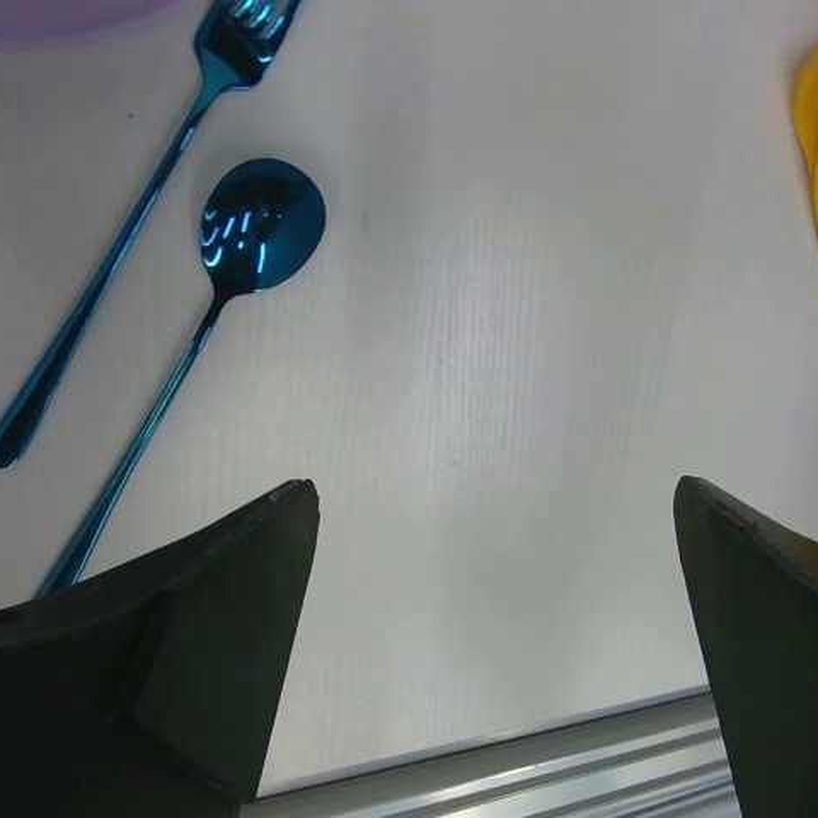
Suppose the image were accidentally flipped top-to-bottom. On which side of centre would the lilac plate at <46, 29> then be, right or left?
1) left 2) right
1)
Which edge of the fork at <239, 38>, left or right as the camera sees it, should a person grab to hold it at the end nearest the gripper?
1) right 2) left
1)
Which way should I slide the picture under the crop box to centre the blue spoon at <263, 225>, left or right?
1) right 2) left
1)
